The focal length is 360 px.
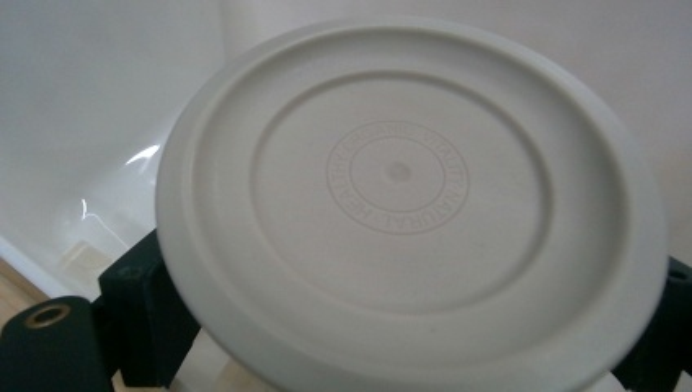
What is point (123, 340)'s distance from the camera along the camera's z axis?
2.73 inches

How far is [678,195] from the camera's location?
0.405 feet

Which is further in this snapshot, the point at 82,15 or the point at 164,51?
the point at 164,51

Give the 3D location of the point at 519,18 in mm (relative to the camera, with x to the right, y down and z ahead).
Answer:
(60, -61, 121)

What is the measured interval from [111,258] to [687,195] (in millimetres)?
216

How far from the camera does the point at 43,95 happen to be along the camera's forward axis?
12.6 centimetres

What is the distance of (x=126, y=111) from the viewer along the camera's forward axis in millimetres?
155

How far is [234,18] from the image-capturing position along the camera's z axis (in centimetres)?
17.7

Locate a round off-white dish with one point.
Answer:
(408, 196)

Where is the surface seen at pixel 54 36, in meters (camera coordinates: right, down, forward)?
(-0.100, -0.056, 0.122)

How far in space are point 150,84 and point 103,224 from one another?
0.215 feet

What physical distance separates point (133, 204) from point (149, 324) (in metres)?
0.107

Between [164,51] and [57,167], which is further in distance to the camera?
[164,51]

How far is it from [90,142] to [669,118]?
21.3 centimetres

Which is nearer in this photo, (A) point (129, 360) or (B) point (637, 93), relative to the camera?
(A) point (129, 360)

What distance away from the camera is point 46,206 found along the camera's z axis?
0.138 meters

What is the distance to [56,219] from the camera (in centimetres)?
14.3

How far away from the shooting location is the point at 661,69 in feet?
0.349
